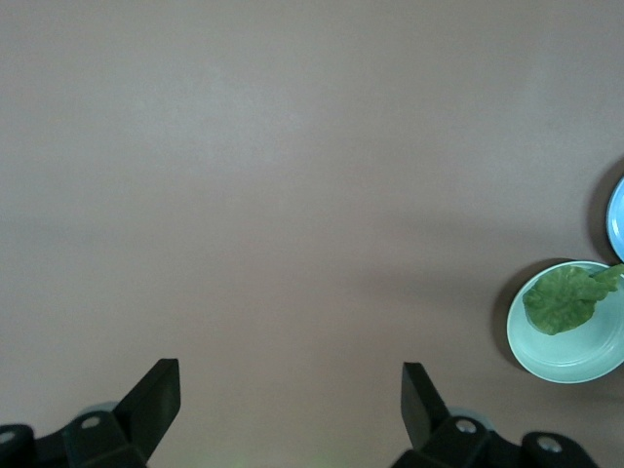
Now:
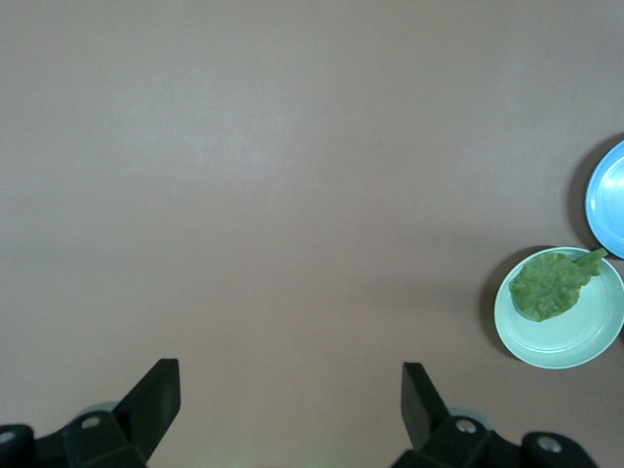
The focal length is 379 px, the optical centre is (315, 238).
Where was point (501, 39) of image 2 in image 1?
[530, 42]
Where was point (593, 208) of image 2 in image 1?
[614, 223]
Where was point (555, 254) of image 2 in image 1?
[572, 268]
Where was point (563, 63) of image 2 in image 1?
[592, 70]
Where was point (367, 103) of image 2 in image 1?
[386, 105]
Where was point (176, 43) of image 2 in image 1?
[188, 34]
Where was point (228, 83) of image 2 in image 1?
[241, 78]
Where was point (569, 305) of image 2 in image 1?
[584, 320]
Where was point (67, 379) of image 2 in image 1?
[67, 377]
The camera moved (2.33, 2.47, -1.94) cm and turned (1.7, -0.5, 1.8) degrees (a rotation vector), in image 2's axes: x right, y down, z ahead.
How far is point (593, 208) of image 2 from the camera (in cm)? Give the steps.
Same point in image 1: (614, 223)
Lens distortion: small
With the camera's turn undone = (614, 223) rotated by (-1.7, 0.5, -1.8) degrees = (619, 225)
Parallax in x = 619 - 593 = 26 px
Pixels from centre = 619 - 315 = 304 px
Depth = (focal length × move right - pixels from centre × move ahead) / parallax = (379 × 2.33 - 304 × (-1.94)) / 26 = (883.07 - (-589.76)) / 26 = 1472.83 / 26 = 56.6 cm
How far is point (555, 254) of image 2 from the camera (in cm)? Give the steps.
Same point in image 1: (572, 268)
Lens distortion: small
With the camera's turn undone = (572, 268) rotated by (-1.7, 0.5, -1.8) degrees = (579, 271)
Parallax in x = 579 - 555 = 24 px
Pixels from centre = 579 - 315 = 264 px
Depth = (focal length × move right - pixels from centre × move ahead) / parallax = (379 × 2.33 - 264 × (-1.94)) / 24 = (883.07 - (-512.16)) / 24 = 1395.23 / 24 = 58.1 cm
